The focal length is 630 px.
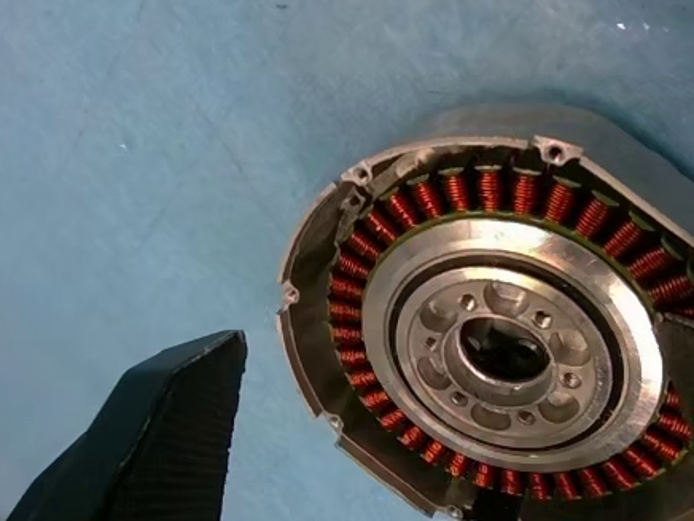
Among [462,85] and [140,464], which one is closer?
[140,464]

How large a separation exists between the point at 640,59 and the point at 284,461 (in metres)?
0.183

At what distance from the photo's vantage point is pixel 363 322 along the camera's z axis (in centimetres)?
13.8

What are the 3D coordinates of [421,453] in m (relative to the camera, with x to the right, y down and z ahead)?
(0.018, 0.048, 0.153)

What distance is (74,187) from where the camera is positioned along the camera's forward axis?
211 millimetres

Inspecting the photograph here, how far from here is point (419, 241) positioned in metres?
0.119

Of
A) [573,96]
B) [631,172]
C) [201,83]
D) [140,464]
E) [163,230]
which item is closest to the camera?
[140,464]

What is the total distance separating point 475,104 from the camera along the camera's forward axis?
0.424 feet

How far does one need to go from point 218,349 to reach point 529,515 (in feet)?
0.298

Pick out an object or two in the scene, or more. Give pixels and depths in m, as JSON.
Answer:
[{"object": "motor housing", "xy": [510, 357], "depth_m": 0.129}]

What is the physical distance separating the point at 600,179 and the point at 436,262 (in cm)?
3.4

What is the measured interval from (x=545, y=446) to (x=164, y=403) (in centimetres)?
8.8

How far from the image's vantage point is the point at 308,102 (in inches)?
5.80

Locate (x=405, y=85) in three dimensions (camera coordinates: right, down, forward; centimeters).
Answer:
(1.3, -3.8, 13.6)

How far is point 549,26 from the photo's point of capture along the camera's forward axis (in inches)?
4.61

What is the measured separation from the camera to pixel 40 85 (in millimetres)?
192

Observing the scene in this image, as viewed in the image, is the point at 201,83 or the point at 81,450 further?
the point at 201,83

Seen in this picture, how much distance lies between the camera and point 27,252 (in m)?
0.249
